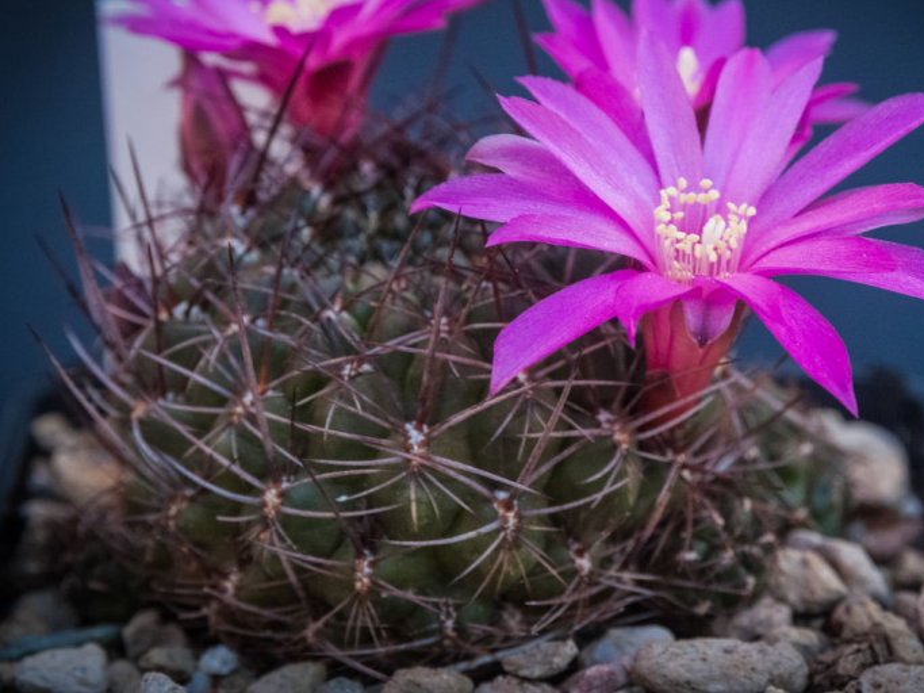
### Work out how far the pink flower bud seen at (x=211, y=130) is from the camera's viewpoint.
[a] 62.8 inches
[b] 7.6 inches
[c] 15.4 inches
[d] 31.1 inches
[b] 7.6 inches

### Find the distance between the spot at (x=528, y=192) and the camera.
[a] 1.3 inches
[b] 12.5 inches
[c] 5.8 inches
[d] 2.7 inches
[c] 5.8 inches

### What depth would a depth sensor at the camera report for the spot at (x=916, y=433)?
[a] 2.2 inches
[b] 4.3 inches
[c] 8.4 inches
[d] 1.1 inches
[c] 8.4 inches

